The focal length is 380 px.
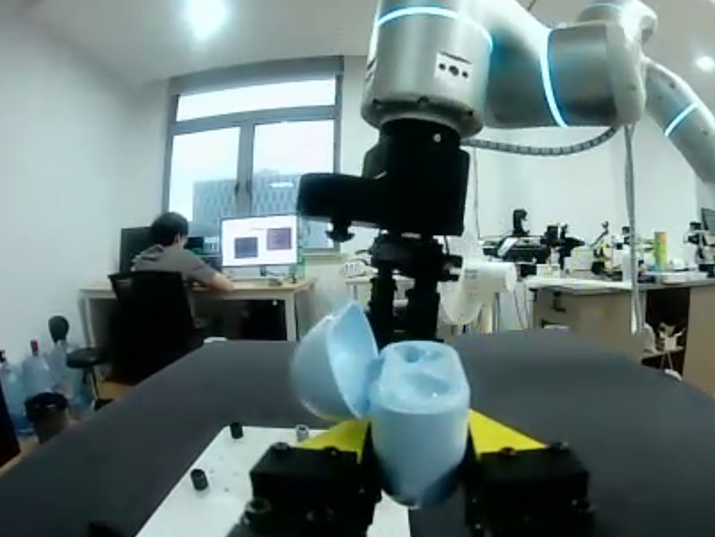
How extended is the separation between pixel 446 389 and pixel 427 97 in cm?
19.8

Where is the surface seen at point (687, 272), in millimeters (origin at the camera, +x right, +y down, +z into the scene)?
(1547, 13, 1270)

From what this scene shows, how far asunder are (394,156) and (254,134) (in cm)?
305.6

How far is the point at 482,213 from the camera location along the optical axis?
2.705 meters

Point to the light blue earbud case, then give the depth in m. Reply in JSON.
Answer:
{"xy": [407, 384], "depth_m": 0.095}

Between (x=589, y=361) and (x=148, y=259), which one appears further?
(x=148, y=259)

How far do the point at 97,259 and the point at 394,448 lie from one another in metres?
3.011

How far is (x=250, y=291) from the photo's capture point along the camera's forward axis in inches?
79.88

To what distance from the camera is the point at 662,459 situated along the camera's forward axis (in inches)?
7.05

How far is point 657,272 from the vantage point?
4.180 feet

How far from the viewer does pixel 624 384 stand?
0.332 metres

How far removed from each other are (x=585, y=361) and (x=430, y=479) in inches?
17.99

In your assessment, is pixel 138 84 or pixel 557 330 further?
pixel 138 84

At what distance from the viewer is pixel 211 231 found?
303.0 cm

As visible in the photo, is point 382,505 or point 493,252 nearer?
point 382,505

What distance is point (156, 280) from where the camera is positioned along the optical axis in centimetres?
157.5

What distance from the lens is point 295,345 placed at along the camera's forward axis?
0.654 meters

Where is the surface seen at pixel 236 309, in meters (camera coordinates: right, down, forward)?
(-0.739, 0.243, 2.185)
